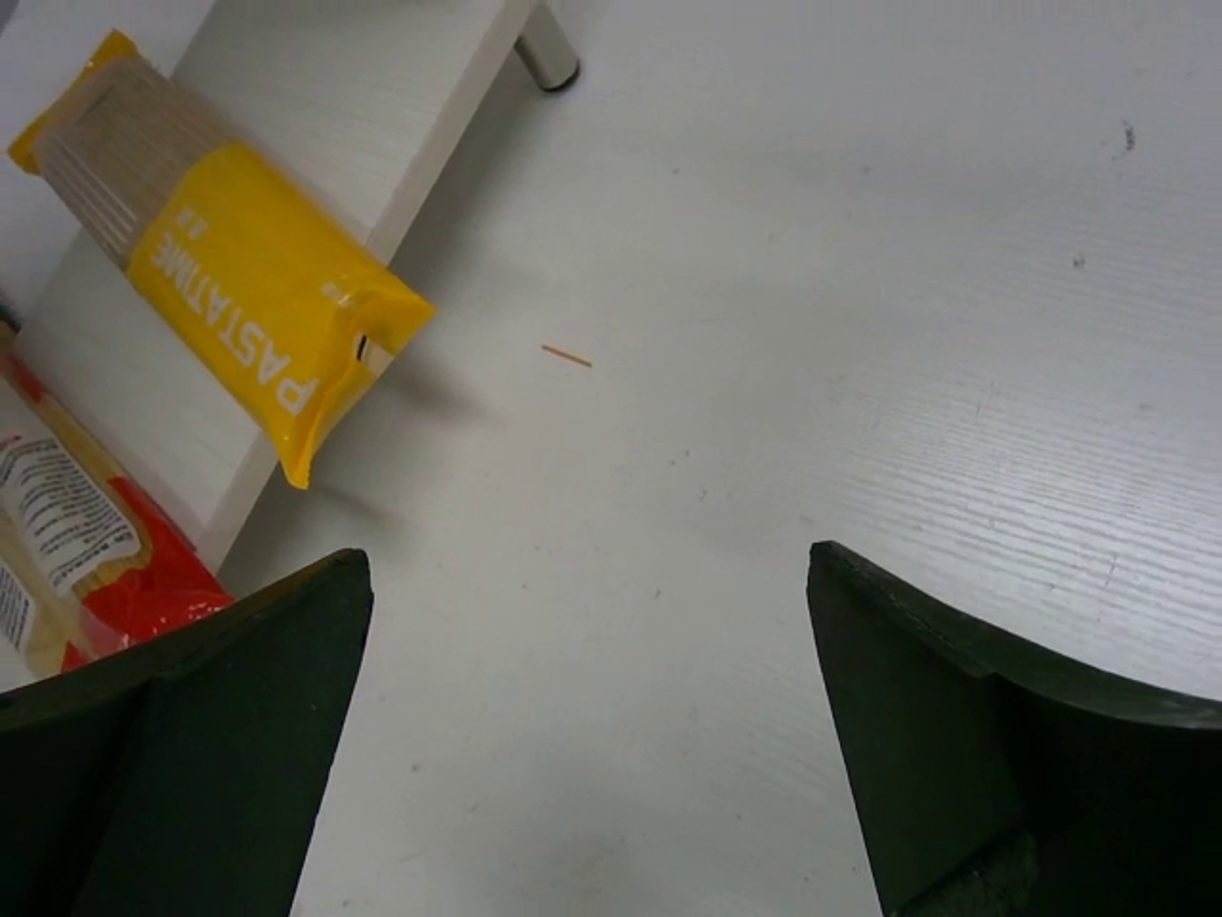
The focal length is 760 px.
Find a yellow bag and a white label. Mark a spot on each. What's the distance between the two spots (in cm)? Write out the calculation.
Yellow bag: pixel (294, 316), depth: about 27.2 cm
White label: pixel (65, 516), depth: about 29.0 cm
Offset across the image: about 12.2 cm
Depth offset = 29.0 - 27.2 = 1.8 cm
Straight-line distance = sqrt(offset across the image^2 + depth offset^2) = sqrt(12.2^2 + 1.8^2) = 12.3 cm
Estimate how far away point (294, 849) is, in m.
0.11
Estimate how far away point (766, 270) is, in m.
0.32
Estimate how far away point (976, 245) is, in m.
0.29
